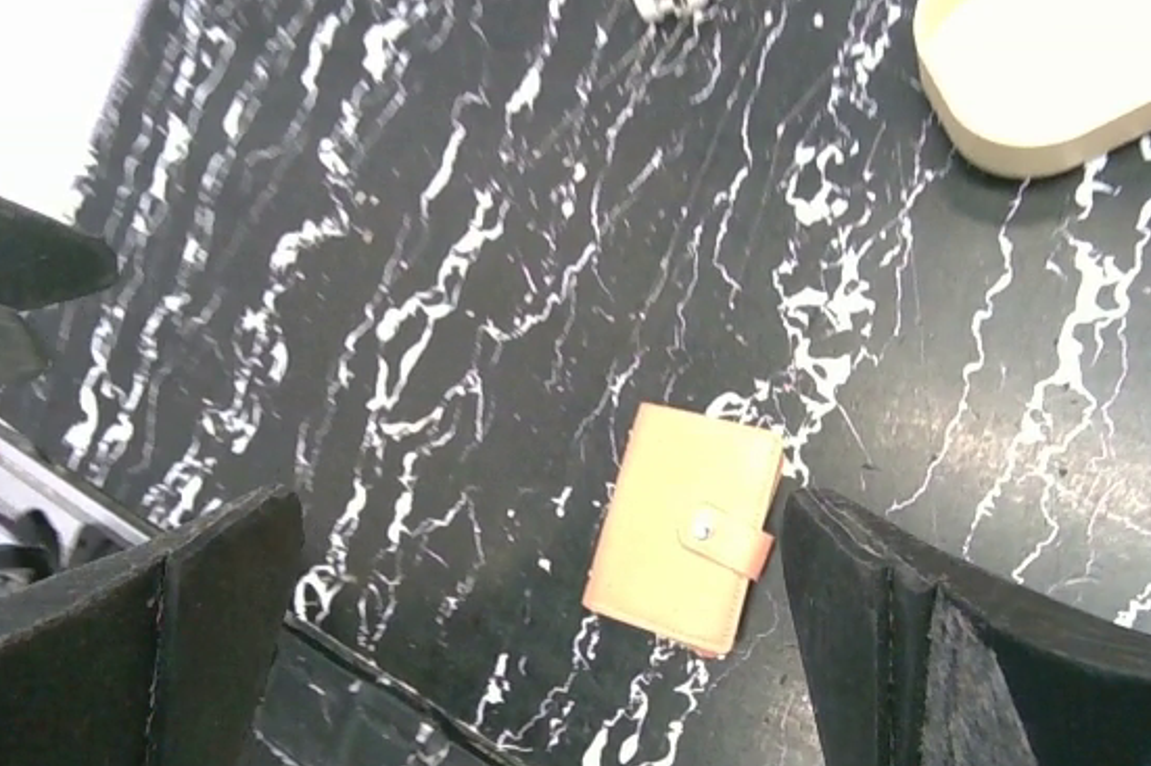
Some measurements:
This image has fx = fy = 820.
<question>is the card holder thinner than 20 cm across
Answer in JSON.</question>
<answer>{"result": true}</answer>
